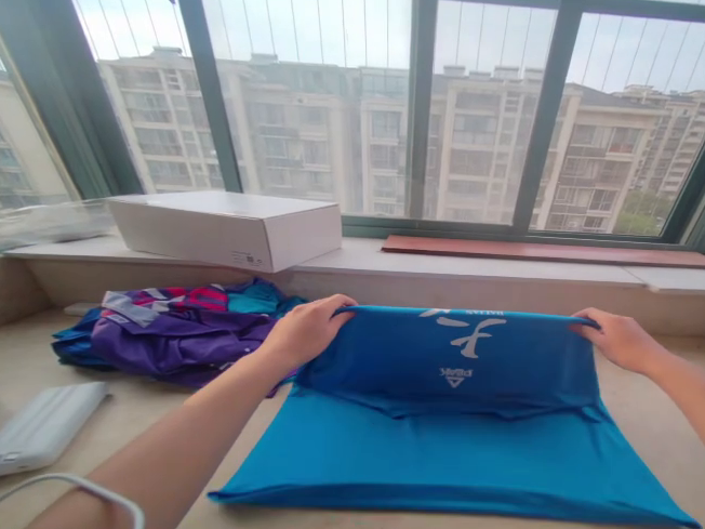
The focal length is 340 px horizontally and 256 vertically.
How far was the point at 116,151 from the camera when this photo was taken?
100.1 cm

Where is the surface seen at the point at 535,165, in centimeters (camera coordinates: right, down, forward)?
(42.8, -31.6, 75.7)

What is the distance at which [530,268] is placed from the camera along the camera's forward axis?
2.157 feet

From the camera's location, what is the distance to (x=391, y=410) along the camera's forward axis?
0.472m

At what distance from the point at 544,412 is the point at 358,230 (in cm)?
69.8

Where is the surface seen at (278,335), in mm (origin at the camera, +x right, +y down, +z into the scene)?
(-78, 106, 411)

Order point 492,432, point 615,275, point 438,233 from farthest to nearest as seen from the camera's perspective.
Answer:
point 438,233
point 615,275
point 492,432

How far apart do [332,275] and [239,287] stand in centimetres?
17.1

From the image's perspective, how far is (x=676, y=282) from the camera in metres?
0.558

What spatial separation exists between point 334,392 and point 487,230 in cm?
64.1

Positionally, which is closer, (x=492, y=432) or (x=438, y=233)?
(x=492, y=432)

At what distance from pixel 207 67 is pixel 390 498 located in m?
1.020

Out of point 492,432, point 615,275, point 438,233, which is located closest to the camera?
point 492,432

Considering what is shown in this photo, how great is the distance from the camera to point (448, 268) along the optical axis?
0.679 m

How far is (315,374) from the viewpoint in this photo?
534mm

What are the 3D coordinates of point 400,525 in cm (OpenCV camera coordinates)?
(4.5, 34.5, 31.3)

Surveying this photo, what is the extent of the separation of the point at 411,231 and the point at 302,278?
0.338 m

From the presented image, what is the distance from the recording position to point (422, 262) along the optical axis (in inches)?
28.41

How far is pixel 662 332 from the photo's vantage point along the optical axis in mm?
600

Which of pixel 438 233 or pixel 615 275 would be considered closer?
pixel 615 275

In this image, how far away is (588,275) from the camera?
0.600 meters

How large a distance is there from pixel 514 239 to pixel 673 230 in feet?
1.540
